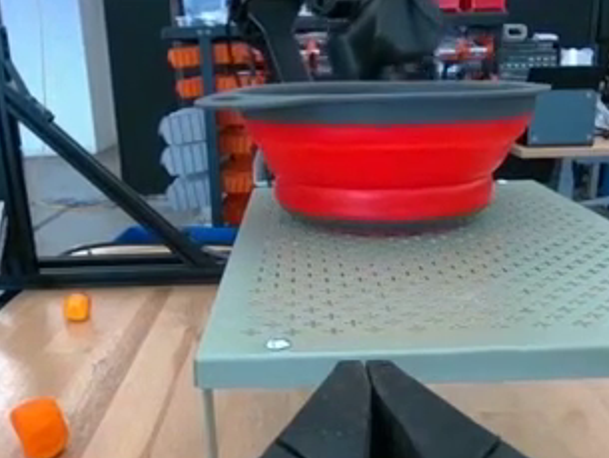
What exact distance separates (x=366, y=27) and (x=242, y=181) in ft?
7.528

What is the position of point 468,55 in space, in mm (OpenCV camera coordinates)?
(563, -594, 2264)

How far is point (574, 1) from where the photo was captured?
469.6 centimetres

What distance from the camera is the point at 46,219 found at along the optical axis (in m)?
4.242

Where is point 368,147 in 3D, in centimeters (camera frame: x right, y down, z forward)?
(3.3, -4.2, 34.3)

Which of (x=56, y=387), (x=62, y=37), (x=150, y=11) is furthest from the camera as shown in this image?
(x=62, y=37)

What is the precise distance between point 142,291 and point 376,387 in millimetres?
685

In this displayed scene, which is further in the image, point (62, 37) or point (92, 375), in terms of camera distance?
point (62, 37)

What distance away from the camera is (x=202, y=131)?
277.0 cm

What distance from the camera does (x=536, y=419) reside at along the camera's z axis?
1.487ft

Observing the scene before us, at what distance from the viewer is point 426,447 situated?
7.1cm

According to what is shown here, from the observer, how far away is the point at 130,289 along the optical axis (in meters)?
0.753

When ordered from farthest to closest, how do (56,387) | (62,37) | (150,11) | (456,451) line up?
(62,37) > (150,11) > (56,387) > (456,451)

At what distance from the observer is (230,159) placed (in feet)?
9.266

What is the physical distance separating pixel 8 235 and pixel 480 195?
1.879ft

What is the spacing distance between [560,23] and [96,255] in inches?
183.99

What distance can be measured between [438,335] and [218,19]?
2.665 metres

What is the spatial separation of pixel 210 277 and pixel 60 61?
488.1 cm

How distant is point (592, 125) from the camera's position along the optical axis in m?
2.245

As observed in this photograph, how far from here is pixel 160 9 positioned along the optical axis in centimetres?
387.9

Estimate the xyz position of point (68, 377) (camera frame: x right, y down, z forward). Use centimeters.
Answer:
(-20.1, 12.6, 53.8)

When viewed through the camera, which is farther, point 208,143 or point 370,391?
point 208,143

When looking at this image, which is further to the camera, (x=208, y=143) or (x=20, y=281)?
(x=208, y=143)
